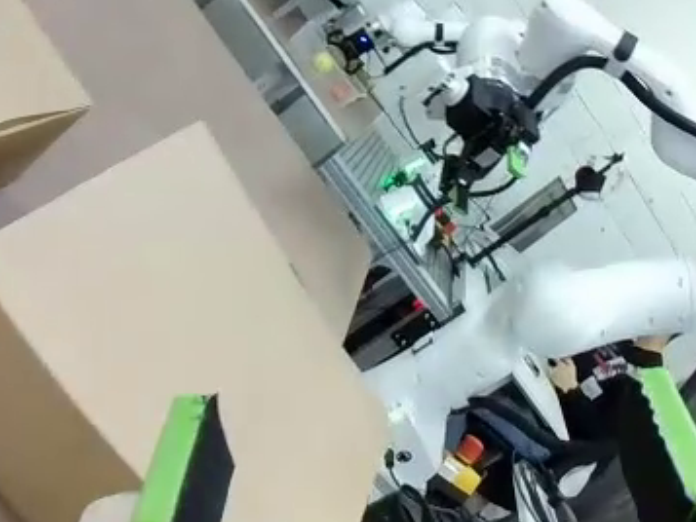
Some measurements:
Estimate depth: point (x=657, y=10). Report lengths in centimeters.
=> It's about 312.0 cm away.
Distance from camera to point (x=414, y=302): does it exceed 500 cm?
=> no
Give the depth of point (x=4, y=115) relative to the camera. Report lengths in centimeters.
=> It's about 32.6 cm away.
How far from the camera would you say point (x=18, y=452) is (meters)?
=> Roughly 0.295 m from the viewpoint.
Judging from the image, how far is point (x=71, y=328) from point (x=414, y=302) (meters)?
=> Straight line: 1.959 m.
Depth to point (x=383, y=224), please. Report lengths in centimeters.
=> 203.9 cm from the camera.
